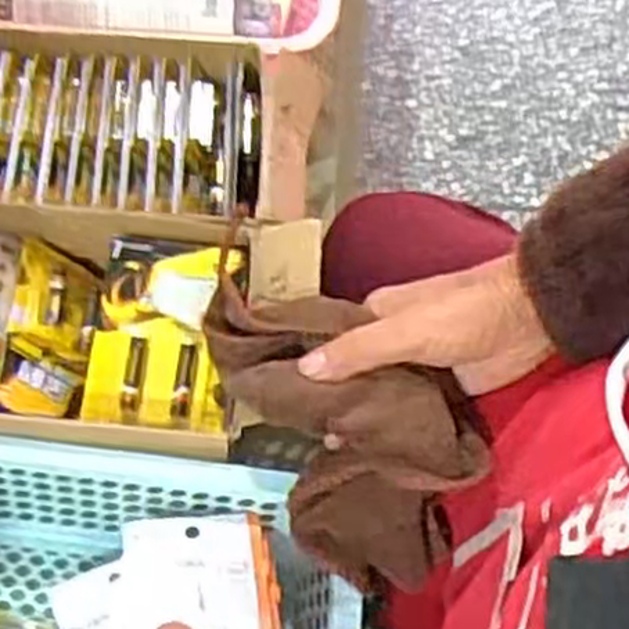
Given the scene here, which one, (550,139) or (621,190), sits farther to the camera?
(550,139)

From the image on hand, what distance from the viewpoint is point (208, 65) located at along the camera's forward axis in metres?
0.71

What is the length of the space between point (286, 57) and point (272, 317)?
0.758 feet

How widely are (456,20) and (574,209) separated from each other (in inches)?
37.47

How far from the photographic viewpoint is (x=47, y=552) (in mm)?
631

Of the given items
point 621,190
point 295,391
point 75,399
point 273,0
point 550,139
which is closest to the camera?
point 621,190

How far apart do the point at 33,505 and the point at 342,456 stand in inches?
7.77

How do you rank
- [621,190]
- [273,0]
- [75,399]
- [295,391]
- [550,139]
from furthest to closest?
[550,139], [273,0], [75,399], [295,391], [621,190]

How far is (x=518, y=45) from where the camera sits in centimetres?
135.5

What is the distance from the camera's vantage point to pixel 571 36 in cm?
136.8

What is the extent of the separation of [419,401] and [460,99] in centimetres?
86.1

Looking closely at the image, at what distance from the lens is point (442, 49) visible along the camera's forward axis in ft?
4.43

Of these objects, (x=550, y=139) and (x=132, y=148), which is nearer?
(x=132, y=148)

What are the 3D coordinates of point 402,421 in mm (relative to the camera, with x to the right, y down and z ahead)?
(42, 51, 511)

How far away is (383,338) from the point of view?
51.7 cm

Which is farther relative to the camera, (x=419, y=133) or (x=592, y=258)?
(x=419, y=133)

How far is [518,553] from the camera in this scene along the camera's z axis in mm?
469

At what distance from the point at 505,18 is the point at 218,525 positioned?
970mm

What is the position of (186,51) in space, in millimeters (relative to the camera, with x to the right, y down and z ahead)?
(-87, -178, 702)

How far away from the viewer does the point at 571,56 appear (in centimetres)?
135.0

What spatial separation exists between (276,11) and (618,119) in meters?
0.65

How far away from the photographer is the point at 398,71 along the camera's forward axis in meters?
1.32

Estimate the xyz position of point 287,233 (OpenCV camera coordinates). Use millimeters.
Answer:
(-16, -47, 613)
